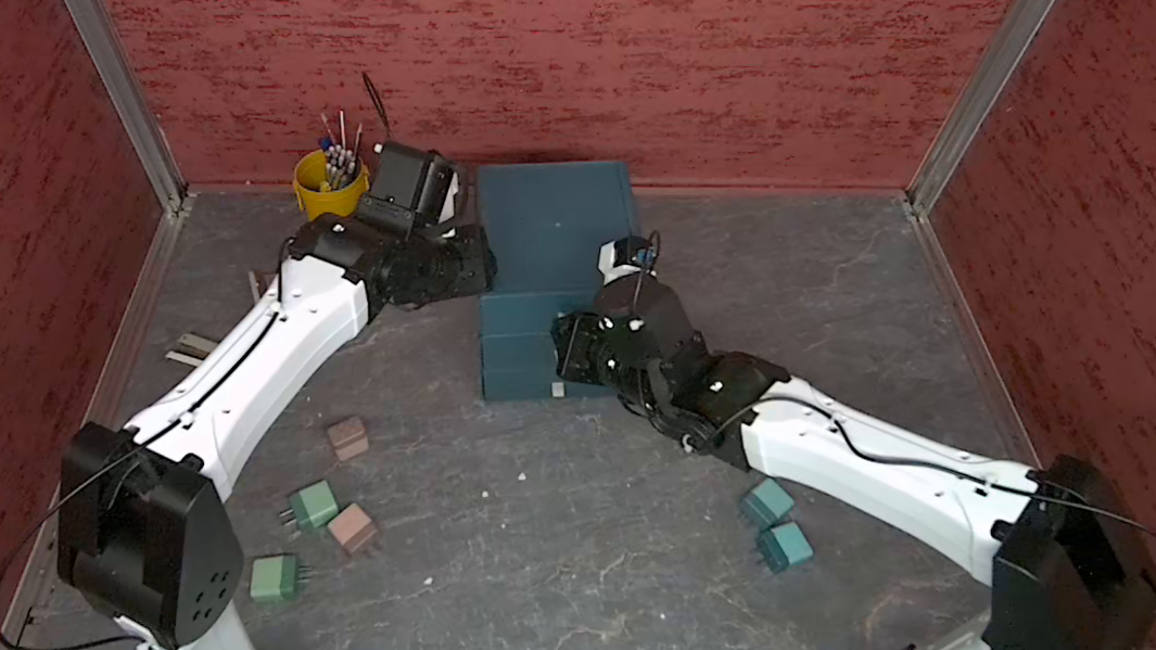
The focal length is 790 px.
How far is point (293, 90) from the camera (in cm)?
112.6
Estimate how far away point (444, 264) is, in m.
0.727
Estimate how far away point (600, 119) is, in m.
1.168
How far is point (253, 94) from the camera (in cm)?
113.0
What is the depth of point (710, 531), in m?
0.898
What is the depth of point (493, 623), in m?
0.832
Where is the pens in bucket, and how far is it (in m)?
(341, 156), 1.034 m
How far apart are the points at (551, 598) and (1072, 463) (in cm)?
53.7
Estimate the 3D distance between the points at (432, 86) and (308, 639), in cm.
71.8
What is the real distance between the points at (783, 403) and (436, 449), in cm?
50.4
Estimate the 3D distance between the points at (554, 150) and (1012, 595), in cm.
87.6
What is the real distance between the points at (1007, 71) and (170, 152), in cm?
121.3
